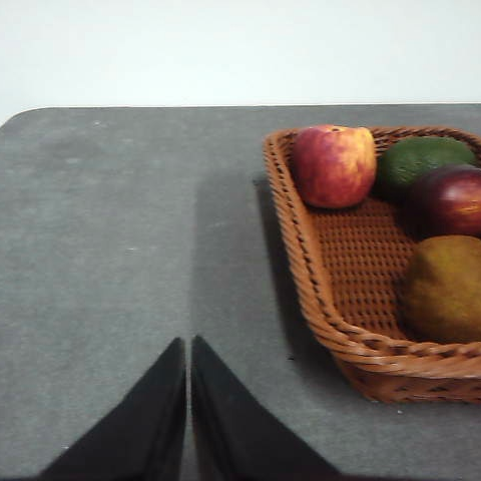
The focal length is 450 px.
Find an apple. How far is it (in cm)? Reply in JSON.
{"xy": [334, 164], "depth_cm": 36.6}
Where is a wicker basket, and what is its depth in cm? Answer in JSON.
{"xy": [349, 255], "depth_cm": 35.0}
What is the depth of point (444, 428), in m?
0.23
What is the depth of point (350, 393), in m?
0.25
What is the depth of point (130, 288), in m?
0.34
